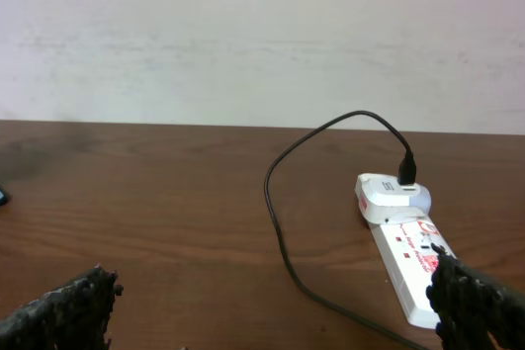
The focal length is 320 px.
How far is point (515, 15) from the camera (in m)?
0.499
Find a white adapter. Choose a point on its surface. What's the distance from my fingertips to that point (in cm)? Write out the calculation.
Where the fingertips would meet: at (262, 294), depth ~ 9.5 cm
White adapter: at (394, 206), depth ~ 32.9 cm
Forward = object depth - fingertip depth = 32.9 - 9.5 = 23.4 cm
Right of the fingertips ~ 13.6 cm
Down from the fingertips ~ -0.4 cm
Total distance = sqrt(forward**2 + right**2 + down**2) = sqrt(23.4**2 + 13.6**2 + (-0.4)**2) = 27.1 cm
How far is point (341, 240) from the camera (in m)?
0.348
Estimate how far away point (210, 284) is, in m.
0.298
